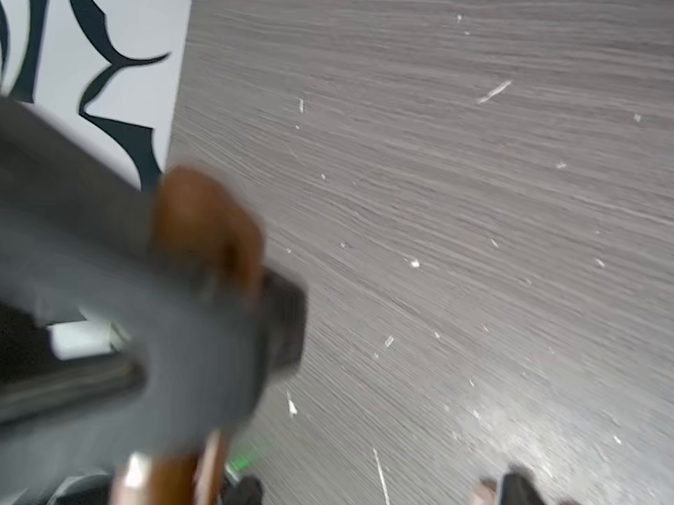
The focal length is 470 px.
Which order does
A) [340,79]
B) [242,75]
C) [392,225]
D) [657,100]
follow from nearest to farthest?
[657,100]
[392,225]
[340,79]
[242,75]

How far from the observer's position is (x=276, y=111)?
1.487 feet

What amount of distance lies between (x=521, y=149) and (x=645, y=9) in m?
0.09

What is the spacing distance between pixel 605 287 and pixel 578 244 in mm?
25

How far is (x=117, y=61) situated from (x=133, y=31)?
3.9 centimetres

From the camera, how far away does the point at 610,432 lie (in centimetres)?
23.0

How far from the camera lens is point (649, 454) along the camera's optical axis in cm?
21.7

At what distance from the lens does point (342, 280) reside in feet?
1.25

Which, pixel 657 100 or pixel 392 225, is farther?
pixel 392 225

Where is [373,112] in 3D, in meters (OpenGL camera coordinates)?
(0.029, 0.101, -0.357)

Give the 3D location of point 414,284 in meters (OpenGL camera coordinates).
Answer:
(0.056, -0.021, -0.327)

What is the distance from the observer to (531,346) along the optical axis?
263mm

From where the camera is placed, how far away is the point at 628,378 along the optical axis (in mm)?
224

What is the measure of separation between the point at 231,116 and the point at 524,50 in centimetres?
34.1

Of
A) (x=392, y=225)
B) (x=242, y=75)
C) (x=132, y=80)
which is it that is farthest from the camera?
(x=132, y=80)

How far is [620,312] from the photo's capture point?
0.23m

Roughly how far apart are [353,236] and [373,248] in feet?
0.08

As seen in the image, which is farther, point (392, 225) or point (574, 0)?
point (392, 225)

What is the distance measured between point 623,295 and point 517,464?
0.367 ft

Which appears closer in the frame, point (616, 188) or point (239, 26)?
point (616, 188)

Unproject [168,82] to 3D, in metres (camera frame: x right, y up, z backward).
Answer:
(-0.218, 0.211, -0.645)

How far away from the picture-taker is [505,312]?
274mm

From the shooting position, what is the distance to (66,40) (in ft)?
1.88
